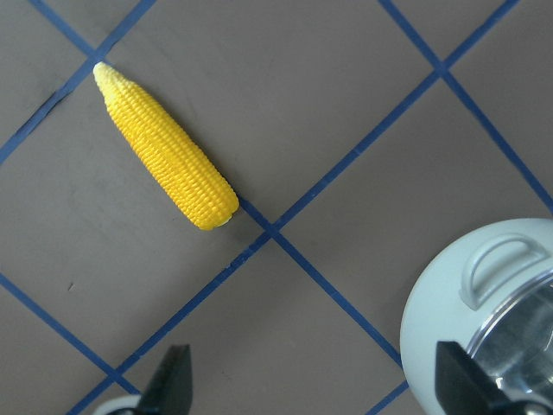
Gripper needs to go left or right to reach the corn?

left

How far must the jaws travel forward to reach the level of the lid, in inches?

9.5

How far to the side of the end effector does the lid lie, in inches? Use signs: + is right.

9.2

How far forward until the jaws are level with the corn, in inches?

8.2

In the tool frame, what's the up-or-down component of the offset to the corn from the tool axis, in inches? Positive means down.

-3.1

